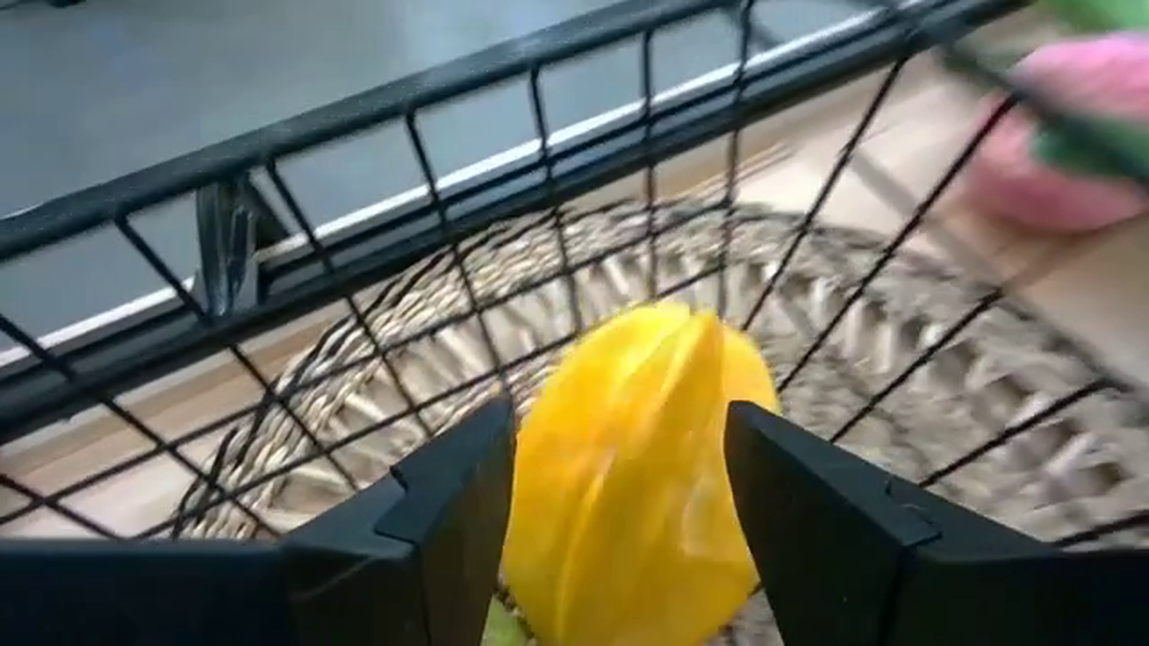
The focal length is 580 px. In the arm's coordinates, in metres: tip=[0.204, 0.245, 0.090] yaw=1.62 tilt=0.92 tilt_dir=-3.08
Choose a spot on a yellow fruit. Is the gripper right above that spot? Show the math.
Yellow fruit: pixel (629, 467)
Where the gripper would land: (626, 477)
Error right in the image ≈ 0.001 m
Error up in the image ≈ 0.002 m
Image right, in the arm's axes = (cos(yaw), sin(yaw)) = (cos(1.62), sin(1.62)) = (-0.049, 0.999)
Image up, in the arm's axes = (-sin(yaw), cos(yaw)) = (-0.999, -0.049)
Move = error right * image right + error up * image up = 0.001 * (-0.049, 0.999) + 0.002 * (-0.999, -0.049) = (-0.002, 0.001) m
New position = tip + move = (0.204, 0.245) + (-0.002, 0.001) = (0.202, 0.246) m
Length of the move = sqrt((-0.002)^2 + 0.001^2) = 0.002 m
Lined up (within 0.02 m)? 0.002 < 0.02, so yes
